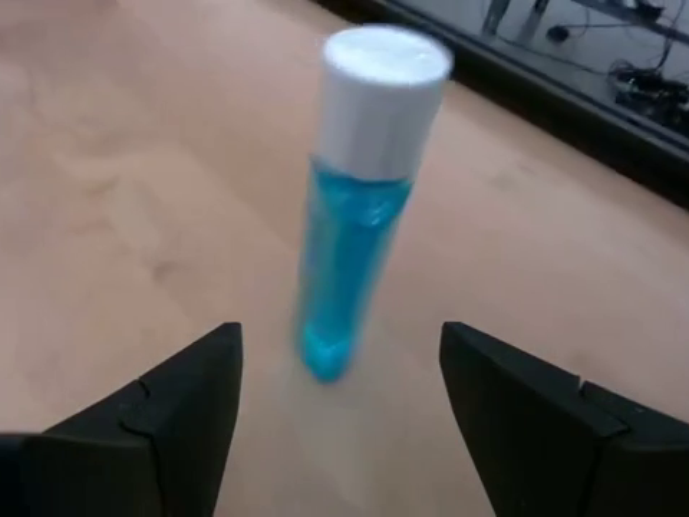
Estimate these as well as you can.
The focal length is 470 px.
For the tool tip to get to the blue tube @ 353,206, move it 0.0 inches right, 1.3 inches up and 0.1 inches back.
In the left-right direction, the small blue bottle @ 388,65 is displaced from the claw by 0.2 inches right.
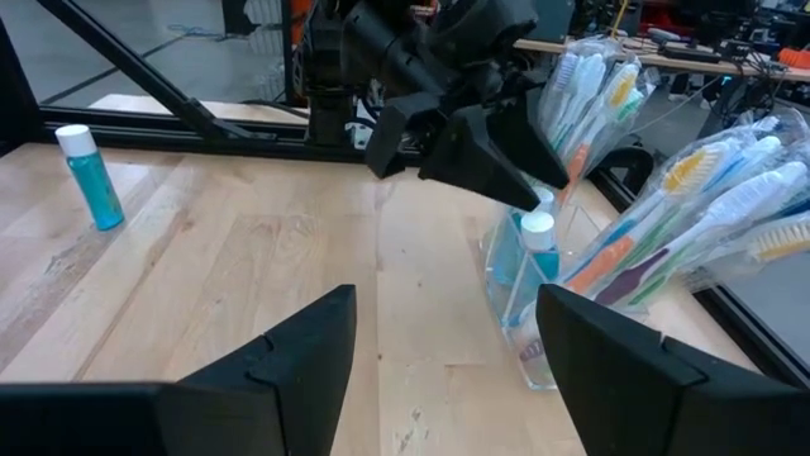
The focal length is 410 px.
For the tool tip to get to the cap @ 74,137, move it 11.1 inches left, 0.4 inches up and 9.3 inches forward.
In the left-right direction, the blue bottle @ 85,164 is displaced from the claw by 11.1 inches left.
